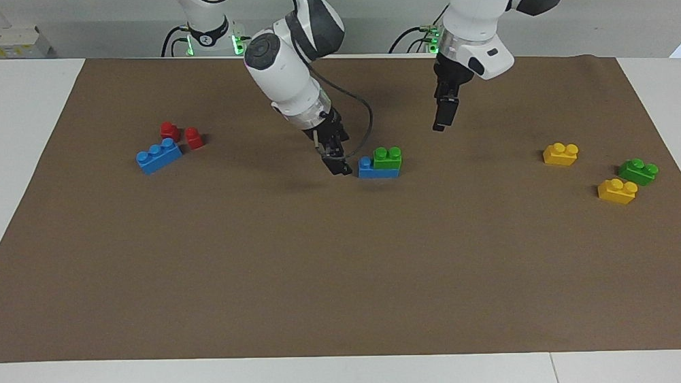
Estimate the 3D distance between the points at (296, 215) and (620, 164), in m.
0.813
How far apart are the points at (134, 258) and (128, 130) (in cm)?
35.0
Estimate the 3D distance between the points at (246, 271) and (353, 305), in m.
0.232
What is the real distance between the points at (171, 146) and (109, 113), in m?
0.251
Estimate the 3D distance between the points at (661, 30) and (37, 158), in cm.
259.5
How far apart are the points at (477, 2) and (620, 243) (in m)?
0.675
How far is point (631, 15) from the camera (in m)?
1.972
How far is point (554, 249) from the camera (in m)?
0.906
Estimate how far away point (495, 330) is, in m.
0.809
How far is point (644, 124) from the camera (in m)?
1.118
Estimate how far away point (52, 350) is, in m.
0.779
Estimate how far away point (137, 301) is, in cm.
83.4
